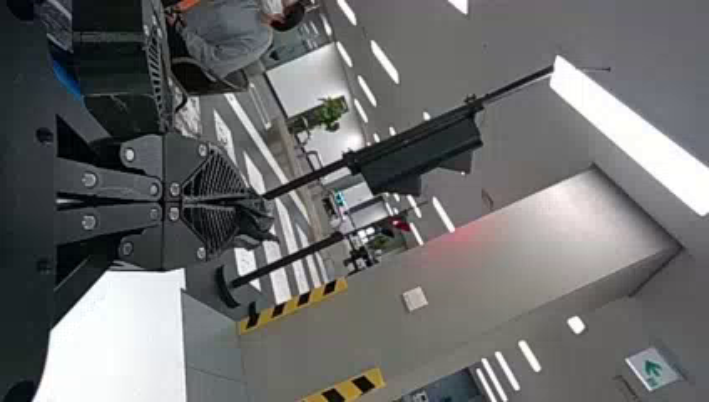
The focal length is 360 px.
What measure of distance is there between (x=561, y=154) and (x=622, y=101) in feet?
2.866

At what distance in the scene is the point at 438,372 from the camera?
2.375m

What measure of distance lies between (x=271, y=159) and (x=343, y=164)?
15.774 ft

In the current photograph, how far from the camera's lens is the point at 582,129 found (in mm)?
2511

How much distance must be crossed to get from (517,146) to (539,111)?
58.1 centimetres

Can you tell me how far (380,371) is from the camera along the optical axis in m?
2.087

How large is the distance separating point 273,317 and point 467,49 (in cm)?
320.6

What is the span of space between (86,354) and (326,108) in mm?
9382

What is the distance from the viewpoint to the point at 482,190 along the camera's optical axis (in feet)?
15.631

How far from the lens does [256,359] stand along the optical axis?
229.2 centimetres

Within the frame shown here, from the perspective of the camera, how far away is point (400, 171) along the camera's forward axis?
2.059 meters

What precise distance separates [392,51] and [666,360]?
531.2 centimetres

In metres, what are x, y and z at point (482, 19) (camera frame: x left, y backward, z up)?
(-1.115, -3.291, 1.641)

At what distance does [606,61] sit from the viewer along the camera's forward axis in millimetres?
2116

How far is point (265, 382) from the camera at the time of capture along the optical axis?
219.8cm

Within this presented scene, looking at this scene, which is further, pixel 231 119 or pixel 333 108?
pixel 333 108

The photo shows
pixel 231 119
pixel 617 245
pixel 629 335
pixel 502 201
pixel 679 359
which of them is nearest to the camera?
pixel 617 245

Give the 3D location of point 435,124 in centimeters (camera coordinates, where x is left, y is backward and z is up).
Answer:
(-43.3, -208.7, 42.8)

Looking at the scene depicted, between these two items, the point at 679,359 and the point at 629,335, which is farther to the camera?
the point at 629,335

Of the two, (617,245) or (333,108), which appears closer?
(617,245)

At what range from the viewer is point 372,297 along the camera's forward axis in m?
2.354

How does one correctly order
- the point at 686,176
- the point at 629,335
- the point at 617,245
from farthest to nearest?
the point at 629,335 → the point at 617,245 → the point at 686,176

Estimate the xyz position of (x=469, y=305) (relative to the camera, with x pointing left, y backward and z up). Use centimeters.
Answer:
(-65.5, -217.9, -63.9)
